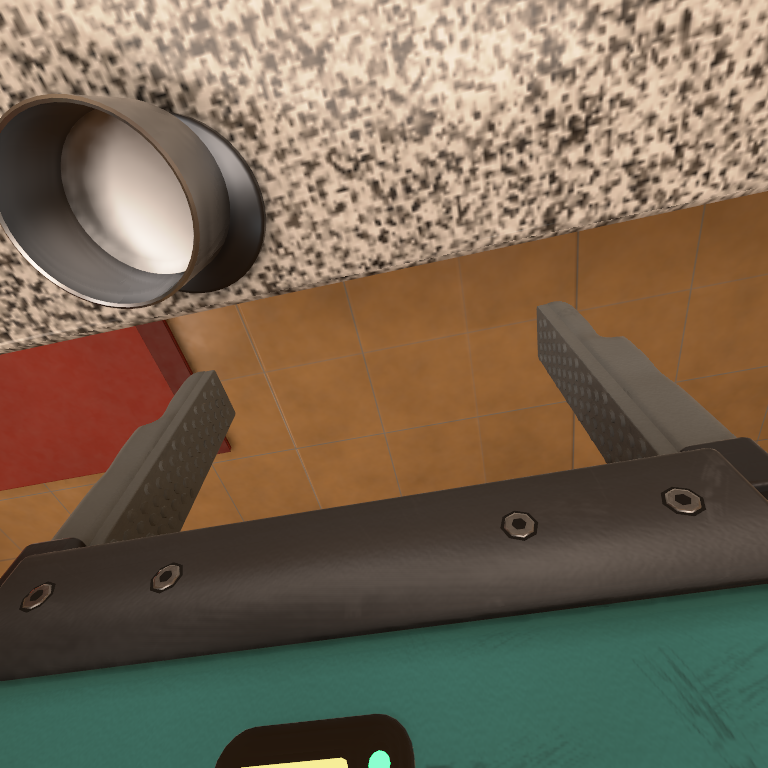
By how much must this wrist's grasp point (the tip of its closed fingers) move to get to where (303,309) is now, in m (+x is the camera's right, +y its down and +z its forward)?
(-0.216, -0.195, 1.028)

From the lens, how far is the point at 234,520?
1.618m

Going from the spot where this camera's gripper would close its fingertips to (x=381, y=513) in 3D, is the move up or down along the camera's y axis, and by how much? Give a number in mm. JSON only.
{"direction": "down", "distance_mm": 27}

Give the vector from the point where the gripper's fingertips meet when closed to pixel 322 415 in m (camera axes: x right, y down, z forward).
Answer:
(-0.191, 0.106, 1.216)

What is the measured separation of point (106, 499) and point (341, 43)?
29.6 centimetres

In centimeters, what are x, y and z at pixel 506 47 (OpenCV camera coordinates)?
(7.7, -21.1, 27.3)

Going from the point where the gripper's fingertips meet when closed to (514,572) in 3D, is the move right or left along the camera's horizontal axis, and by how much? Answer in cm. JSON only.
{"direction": "right", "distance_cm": 1.9}

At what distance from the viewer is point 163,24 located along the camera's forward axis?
26.5cm

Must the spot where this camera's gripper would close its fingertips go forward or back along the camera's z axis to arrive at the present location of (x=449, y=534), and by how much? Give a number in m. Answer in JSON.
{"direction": "back", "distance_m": 0.094}

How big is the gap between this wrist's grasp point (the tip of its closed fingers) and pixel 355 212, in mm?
210

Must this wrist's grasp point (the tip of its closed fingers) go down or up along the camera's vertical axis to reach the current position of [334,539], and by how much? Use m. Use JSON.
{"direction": "down", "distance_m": 0.030}

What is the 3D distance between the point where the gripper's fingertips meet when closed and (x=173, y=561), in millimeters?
98

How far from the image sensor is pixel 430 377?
1299 mm

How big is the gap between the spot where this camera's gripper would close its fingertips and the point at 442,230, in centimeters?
21.5

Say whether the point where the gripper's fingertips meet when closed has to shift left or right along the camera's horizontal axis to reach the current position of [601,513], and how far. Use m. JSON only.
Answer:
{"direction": "right", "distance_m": 0.031}

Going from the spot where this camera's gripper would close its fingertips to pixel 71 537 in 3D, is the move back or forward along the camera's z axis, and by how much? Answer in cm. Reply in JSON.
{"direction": "back", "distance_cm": 6.4}

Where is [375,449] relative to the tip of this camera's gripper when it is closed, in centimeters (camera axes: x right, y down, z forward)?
(-2.5, 22.5, 129.1)

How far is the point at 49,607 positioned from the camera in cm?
6.3

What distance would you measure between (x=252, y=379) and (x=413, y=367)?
1.576 feet

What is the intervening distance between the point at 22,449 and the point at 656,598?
182.0 cm
